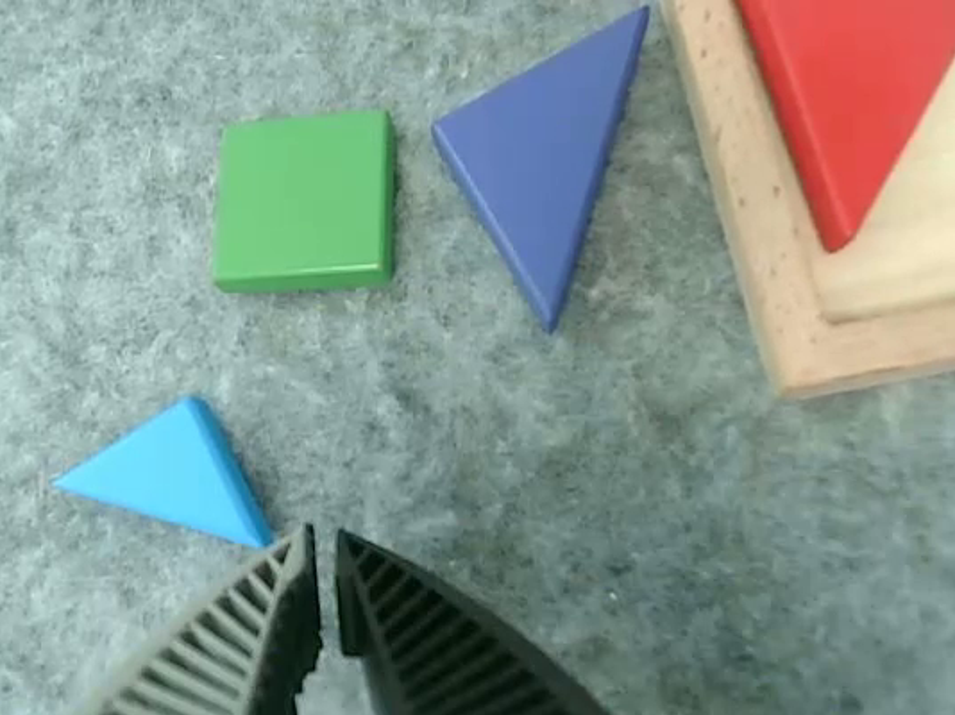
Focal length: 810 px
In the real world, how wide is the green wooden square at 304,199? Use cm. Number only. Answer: 3.7
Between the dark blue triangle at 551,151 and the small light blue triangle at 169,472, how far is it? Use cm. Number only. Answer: 9.8
